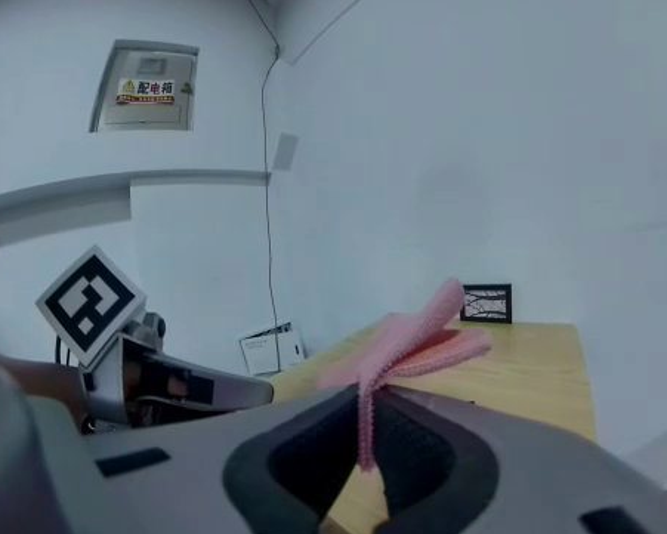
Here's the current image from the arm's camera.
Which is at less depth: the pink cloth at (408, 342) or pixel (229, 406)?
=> The pink cloth at (408, 342).
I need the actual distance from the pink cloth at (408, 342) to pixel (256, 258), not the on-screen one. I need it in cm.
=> 110.7 cm.
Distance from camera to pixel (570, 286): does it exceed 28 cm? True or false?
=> True.
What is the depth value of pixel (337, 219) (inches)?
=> 36.7 in.
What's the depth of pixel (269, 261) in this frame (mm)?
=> 1163 mm.
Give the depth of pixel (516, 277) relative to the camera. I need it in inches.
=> 17.9 in.
